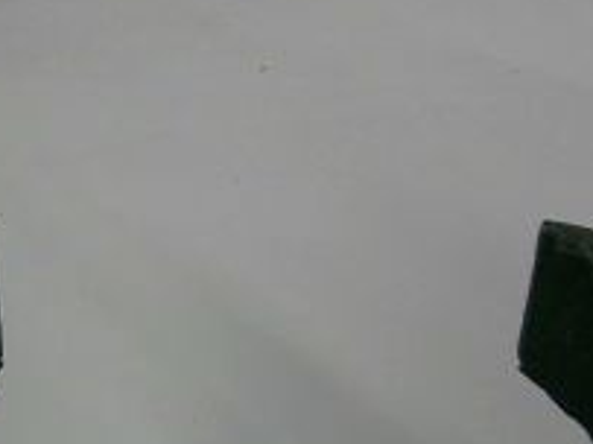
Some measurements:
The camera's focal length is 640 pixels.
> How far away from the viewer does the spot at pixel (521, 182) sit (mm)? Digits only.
242
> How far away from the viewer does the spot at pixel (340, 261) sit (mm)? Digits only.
217
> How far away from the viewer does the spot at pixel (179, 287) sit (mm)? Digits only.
209
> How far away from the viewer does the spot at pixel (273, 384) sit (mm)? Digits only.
187
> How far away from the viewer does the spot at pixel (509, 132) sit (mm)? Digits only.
258
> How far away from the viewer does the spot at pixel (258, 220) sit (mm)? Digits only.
228
